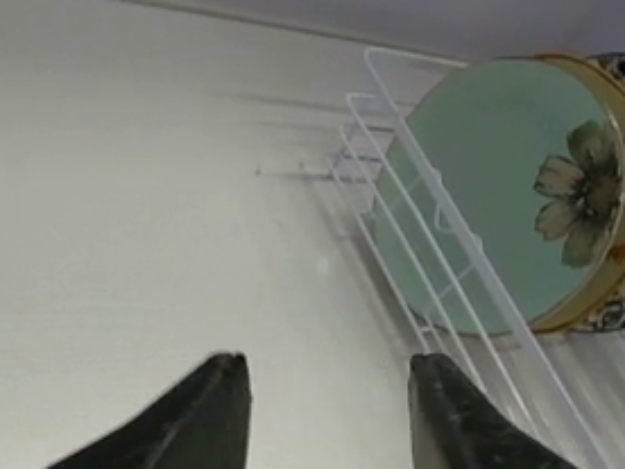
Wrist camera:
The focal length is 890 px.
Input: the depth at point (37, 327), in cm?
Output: Looks like 48.0 cm.
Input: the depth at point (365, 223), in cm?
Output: Looks like 69.2 cm.
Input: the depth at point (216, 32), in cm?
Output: Looks like 77.9 cm.
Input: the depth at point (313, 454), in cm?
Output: Looks like 51.6 cm.
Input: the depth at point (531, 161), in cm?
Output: Looks like 59.0 cm.
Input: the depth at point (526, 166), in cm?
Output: Looks like 59.0 cm.
